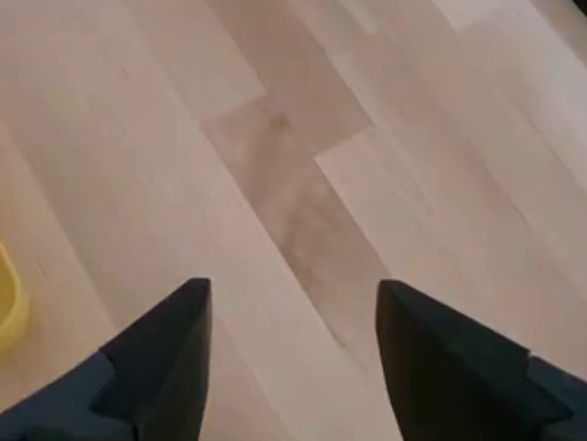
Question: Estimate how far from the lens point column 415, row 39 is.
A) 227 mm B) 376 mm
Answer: B

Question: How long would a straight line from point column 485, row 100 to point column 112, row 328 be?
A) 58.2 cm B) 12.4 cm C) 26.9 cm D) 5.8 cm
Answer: C

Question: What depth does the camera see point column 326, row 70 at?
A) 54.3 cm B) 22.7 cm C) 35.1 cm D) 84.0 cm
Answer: C

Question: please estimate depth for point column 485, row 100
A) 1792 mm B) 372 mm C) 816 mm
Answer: B

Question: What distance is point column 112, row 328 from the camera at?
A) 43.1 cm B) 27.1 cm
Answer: B

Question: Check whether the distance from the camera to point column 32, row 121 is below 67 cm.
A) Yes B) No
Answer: A

